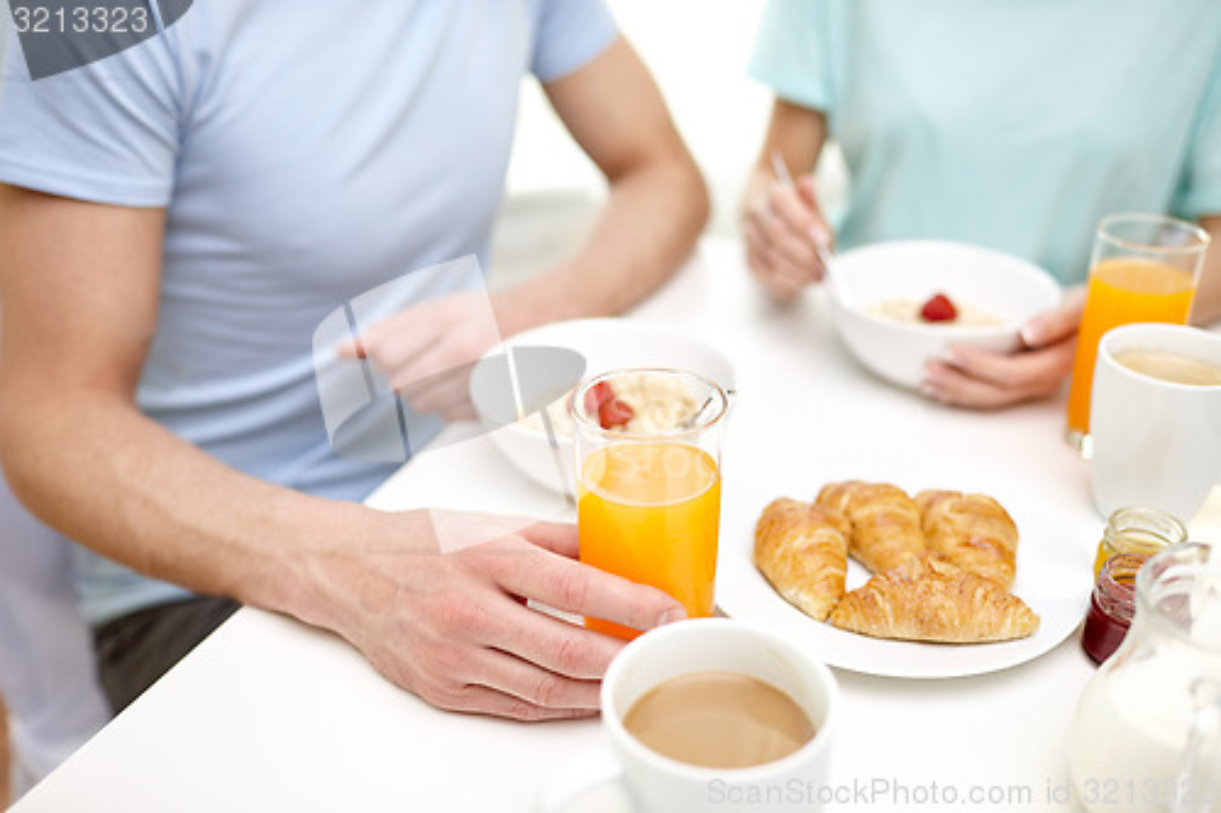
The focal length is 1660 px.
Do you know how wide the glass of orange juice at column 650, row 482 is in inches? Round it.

3 in

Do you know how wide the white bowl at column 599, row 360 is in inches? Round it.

6 in

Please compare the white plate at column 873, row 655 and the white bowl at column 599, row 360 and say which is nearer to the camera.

the white plate

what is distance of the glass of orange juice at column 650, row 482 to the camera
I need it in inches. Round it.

36 in

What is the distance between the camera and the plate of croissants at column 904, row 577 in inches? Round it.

38 in

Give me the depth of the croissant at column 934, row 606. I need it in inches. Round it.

37 in

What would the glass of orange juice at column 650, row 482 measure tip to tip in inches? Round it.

6 in

